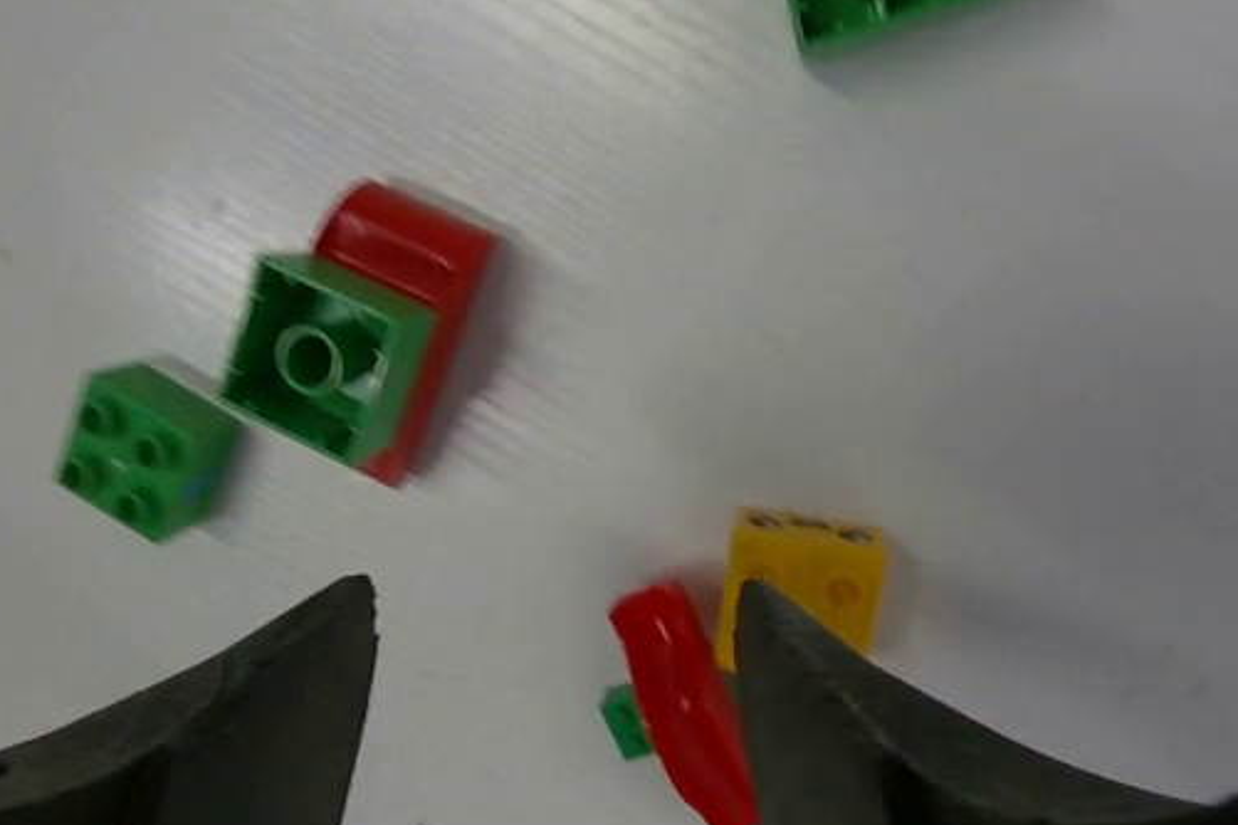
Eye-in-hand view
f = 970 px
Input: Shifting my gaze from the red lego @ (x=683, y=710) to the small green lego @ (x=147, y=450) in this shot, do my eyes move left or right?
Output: Left.
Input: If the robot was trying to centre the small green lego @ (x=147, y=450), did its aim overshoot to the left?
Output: No.
